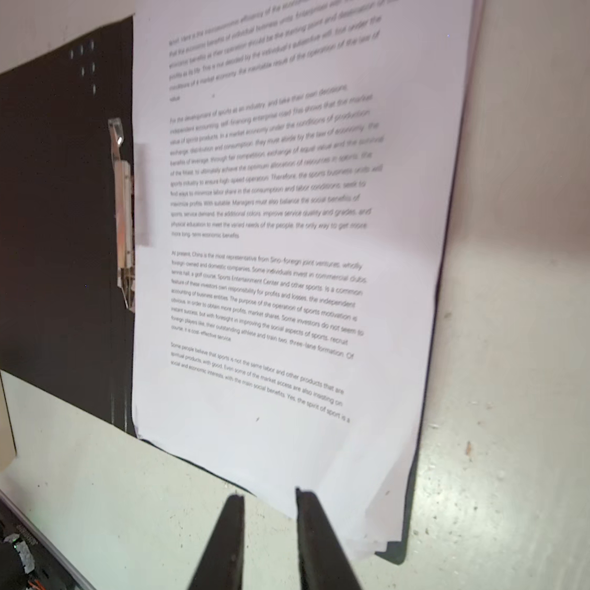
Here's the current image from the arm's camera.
Robot self-check: advance 0.4 meters in gripper direction; still short of the metal spine clip at x=123, y=173? (Y/N) Answer: N
How far do I shift left or right to line up with the metal spine clip at x=123, y=173? (in m) Round it. Answer: left by 0.10 meters
wrist view, fingers at the metal spine clip at x=123, y=173, up or down? Answer: up
